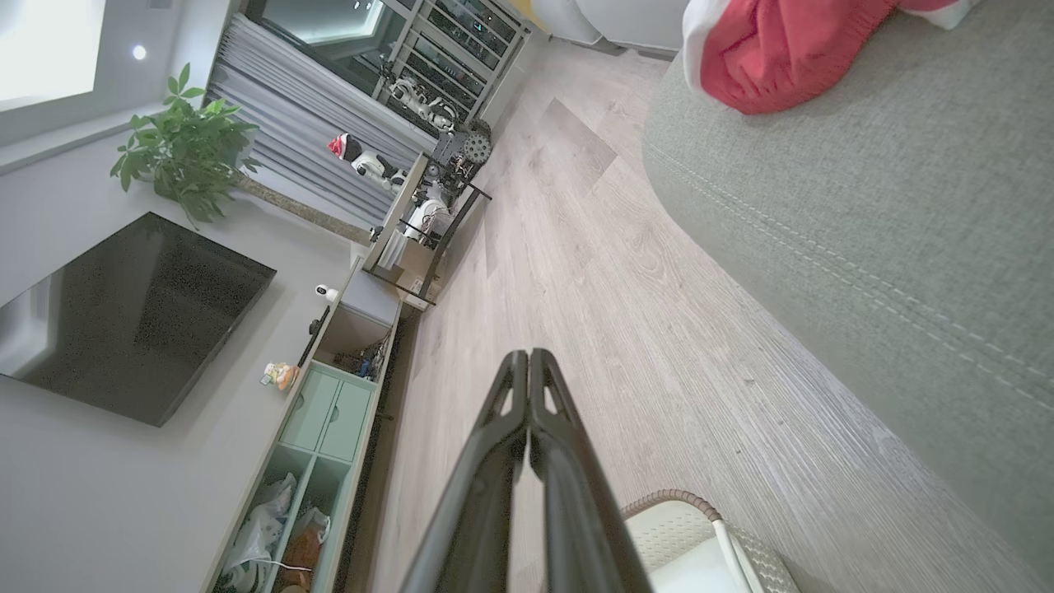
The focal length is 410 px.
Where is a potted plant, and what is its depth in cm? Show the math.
Location: (188, 141)
Endpoints: (145, 117), (228, 190)
Apparent span = sqrt((228 - 145)**2 + (190 - 117)**2) = 111 px
Physical span ~ 71.7 cm
Depth = focal length * physical span / apparent span = 410 * 71.7 / 111 = 264.8 cm
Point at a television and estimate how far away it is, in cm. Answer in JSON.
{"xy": [118, 328], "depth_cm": 167.7}
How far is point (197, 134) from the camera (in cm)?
259.2
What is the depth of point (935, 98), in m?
0.17
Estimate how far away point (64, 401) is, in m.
1.44
